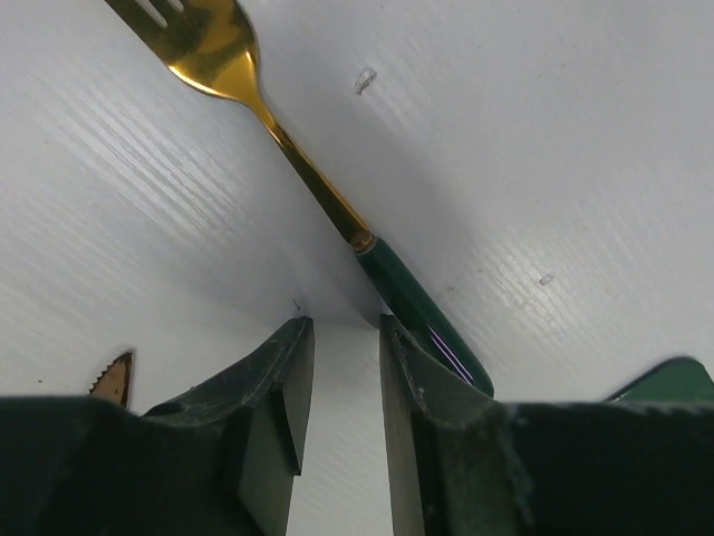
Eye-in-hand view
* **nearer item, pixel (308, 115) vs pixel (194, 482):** pixel (194, 482)
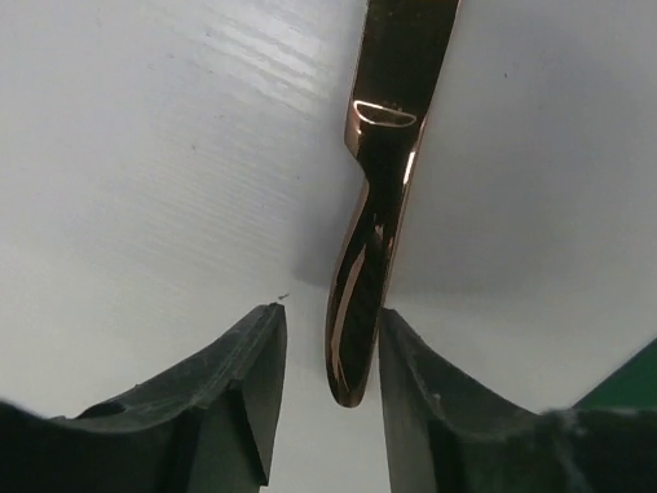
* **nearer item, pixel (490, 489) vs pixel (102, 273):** pixel (490, 489)
